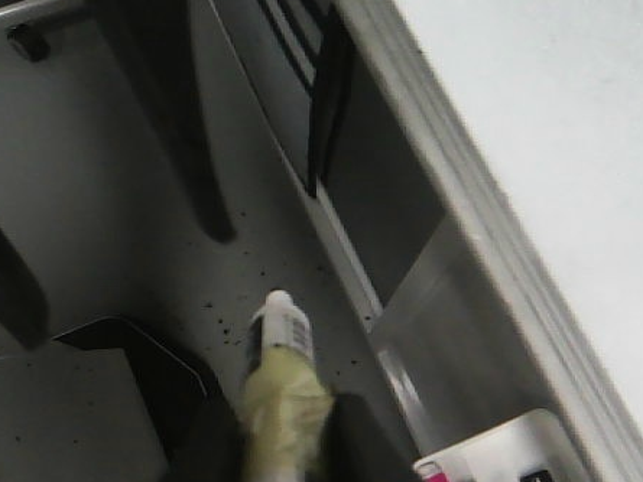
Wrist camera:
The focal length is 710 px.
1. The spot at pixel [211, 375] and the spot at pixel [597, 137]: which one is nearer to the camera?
The spot at pixel [597, 137].
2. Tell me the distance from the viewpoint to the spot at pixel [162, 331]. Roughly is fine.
Around 1103mm.
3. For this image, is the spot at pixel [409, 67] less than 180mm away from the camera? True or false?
False.
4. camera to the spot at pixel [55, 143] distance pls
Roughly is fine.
Around 1196mm.
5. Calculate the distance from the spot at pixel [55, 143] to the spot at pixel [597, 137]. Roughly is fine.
Around 1111mm.
